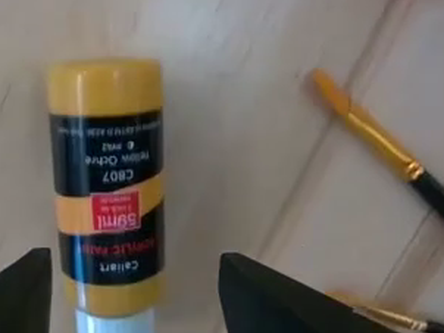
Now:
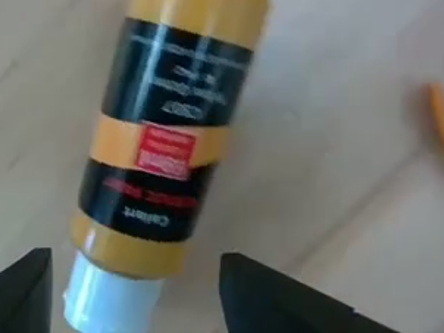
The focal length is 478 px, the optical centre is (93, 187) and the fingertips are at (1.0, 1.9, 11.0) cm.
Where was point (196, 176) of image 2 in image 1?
[148, 220]
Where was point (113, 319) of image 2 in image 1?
out of view
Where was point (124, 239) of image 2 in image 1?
[107, 290]
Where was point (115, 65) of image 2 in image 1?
[54, 152]
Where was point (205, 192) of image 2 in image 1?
[161, 227]
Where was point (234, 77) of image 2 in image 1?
[151, 135]
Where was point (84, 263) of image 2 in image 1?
[83, 315]
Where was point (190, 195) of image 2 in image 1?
[147, 237]
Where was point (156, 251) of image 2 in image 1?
[137, 290]
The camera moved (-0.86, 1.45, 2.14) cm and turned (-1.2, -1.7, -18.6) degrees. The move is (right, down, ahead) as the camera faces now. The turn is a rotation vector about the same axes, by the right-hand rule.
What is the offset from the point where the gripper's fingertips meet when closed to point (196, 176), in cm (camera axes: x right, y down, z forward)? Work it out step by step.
In image 1: (148, 220)
Lens distortion: small
Corrected for the turn = (148, 220) rotated by (1.2, 1.7, 18.6) degrees = (150, 228)
Disparity in y = 228 - 176 = 52 px
Pixels from centre = 228 - 187 = 41 px
Depth = (focal length * move down - pixels from centre * move ahead) / disparity = (478 * 1.45 - 41 * 2.14) / 52 = (693.1 - 87.74) / 52 = 605.36 / 52 = 11.6 cm
Right of the camera = (x - centre x) * depth / focal length = (196 - 93) * 11.6 / 478 = 2.5 cm
Down from the camera = (y - centre y) * depth / focal length = (176 - 187) * 11.6 / 478 = -0.3 cm
From the fingertips = (right, down, depth) - fingertips = (2.5, -0.3, 11.6) - (1.0, 1.9, 11.0) = (1.5, -2.2, 0.6) cm
Would closing now pinch that exact spot? no
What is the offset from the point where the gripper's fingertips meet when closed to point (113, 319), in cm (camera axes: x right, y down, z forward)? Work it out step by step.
In image 1: out of view, so can't triangulate
Depth by eye ~ 12.9 cm
Right of the camera = (x - centre x) * depth / focal length = (113 - 93) * 12.9 / 478 = 0.5 cm
Down from the camera = (y - centre y) * depth / focal length = (319 - 187) * 12.9 / 478 = 3.6 cm
From the fingertips = (right, down, depth) - fingertips = (0.5, 3.6, 12.9) - (1.0, 1.9, 11.0) = (-0.5, 1.7, 1.9) cm
Would closing now pinch that exact spot? no
